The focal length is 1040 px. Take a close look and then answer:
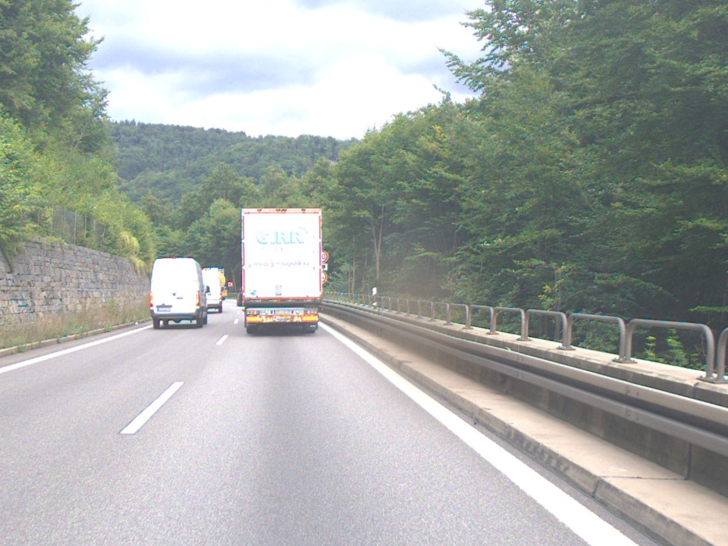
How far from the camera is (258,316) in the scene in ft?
107

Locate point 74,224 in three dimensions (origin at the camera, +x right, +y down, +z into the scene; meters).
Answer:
(-12.48, -2.01, 44.22)

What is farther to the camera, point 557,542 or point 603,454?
point 603,454

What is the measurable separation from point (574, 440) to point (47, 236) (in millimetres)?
30015

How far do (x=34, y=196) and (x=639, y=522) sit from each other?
28.9 metres

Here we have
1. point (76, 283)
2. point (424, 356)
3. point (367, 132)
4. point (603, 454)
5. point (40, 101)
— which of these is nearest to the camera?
point (603, 454)

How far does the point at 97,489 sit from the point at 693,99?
1747cm

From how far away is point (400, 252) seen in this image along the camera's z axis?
61484mm

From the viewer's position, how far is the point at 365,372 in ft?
63.4

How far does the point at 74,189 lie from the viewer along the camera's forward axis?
4765cm

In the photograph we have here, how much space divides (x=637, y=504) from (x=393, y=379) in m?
10.7

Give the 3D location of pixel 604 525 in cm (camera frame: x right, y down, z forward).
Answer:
(160, 160, 697)

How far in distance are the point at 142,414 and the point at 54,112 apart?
44.7 metres

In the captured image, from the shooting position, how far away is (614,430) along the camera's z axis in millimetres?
9793

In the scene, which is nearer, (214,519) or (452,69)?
(214,519)

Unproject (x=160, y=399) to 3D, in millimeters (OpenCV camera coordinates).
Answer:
(-2750, 1641, 13910)

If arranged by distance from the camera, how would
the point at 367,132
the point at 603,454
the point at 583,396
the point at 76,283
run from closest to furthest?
the point at 603,454 → the point at 583,396 → the point at 76,283 → the point at 367,132

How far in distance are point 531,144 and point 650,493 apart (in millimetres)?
28269

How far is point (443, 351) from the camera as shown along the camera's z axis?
19.8 m

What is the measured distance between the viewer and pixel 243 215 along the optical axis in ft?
104

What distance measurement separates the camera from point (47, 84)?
52.4 metres

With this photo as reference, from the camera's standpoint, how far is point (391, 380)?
17577 mm

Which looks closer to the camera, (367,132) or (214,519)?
(214,519)
